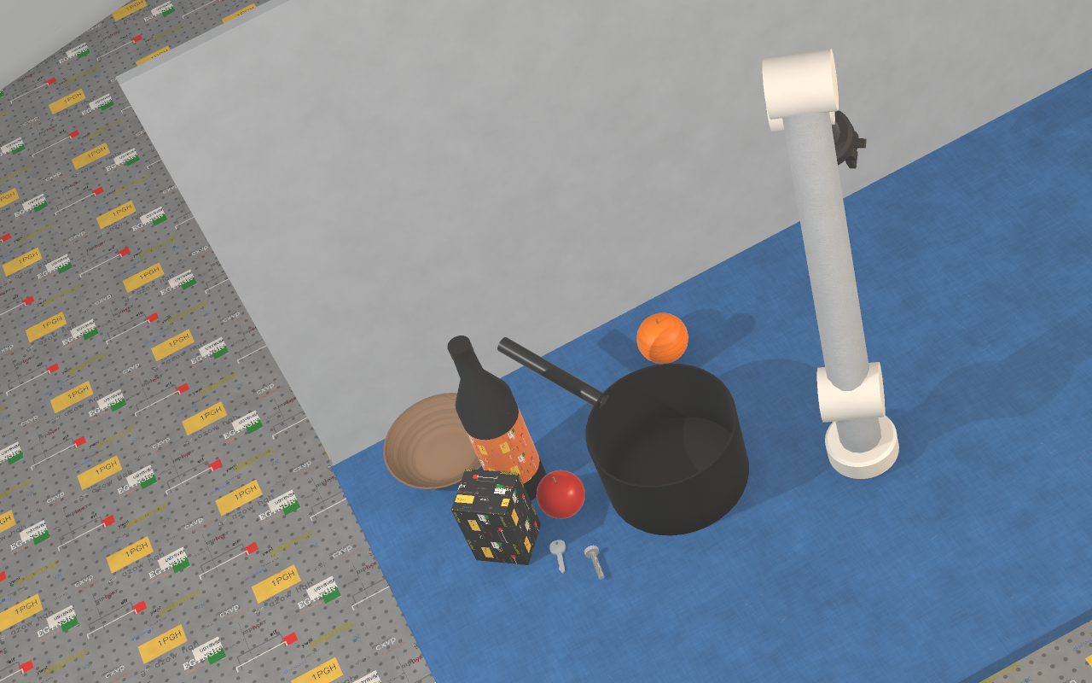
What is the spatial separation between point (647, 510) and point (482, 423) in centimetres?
24.1

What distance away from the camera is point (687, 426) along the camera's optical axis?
8.578ft

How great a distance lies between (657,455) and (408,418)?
1.212 feet

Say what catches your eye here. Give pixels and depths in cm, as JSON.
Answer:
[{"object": "bowl", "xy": [429, 445], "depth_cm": 270.7}, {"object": "pot", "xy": [659, 442], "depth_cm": 260.9}]

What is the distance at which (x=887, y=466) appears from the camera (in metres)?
2.485

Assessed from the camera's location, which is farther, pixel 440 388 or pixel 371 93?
pixel 440 388

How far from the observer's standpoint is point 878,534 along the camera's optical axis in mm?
2436

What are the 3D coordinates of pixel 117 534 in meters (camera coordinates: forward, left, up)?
(3.810, 0.852, -0.384)

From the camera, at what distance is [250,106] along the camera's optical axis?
2.716 meters

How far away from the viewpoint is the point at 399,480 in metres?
2.639

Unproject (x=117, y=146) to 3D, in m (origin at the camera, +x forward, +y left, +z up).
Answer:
(4.586, 1.026, 0.466)

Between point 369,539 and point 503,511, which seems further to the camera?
point 369,539

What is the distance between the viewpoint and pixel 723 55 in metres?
3.029

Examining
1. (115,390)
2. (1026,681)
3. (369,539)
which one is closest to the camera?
(369,539)

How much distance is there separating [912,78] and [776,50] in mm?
303

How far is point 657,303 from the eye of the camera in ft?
9.103

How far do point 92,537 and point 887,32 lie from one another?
1.846 metres

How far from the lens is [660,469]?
2.579 metres
